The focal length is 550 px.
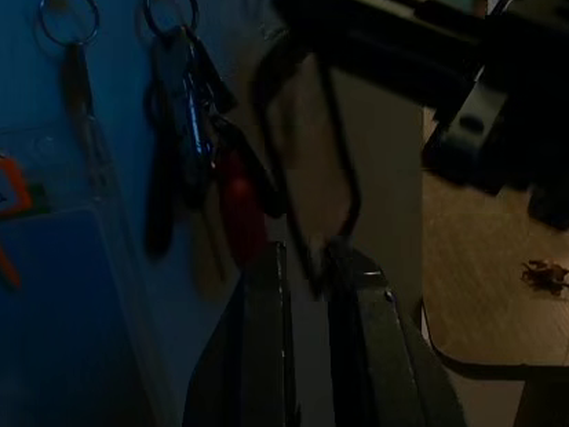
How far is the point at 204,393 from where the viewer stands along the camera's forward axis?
7.5 cm

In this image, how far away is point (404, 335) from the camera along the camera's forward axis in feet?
0.272

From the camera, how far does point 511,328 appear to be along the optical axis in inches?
16.55

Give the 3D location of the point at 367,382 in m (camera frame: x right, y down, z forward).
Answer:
(0.011, 0.023, 0.075)

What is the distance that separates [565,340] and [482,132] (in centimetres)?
34.2

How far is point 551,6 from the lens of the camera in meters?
0.144

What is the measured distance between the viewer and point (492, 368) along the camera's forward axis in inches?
15.47

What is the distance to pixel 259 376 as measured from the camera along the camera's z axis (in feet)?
0.243

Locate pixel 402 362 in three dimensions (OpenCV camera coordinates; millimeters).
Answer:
(16, 21, 78)

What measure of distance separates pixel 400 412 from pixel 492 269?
449 millimetres

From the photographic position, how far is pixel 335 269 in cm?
9.5

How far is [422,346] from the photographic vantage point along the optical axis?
0.270ft

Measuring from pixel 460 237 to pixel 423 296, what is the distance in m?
0.108

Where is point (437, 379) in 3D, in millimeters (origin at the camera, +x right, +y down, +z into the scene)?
(21, 23, 77)

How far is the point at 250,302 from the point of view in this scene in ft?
0.285

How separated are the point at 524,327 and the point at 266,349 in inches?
15.52
